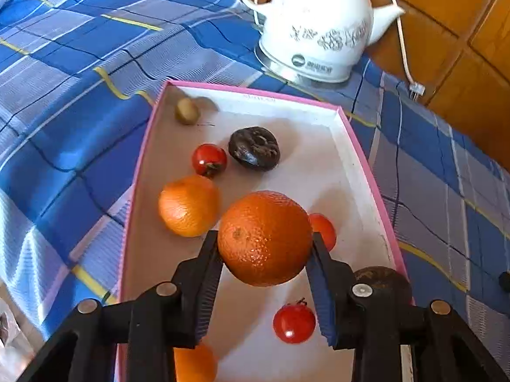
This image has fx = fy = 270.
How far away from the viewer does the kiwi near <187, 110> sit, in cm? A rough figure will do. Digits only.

23

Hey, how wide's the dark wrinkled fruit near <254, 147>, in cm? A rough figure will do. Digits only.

4

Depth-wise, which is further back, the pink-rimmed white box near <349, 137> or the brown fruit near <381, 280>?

pink-rimmed white box

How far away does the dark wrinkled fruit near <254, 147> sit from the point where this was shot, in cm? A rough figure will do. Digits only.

21

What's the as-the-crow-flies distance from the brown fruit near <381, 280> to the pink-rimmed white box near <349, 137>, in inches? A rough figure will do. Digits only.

6

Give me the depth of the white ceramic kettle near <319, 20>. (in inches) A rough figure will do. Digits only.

11

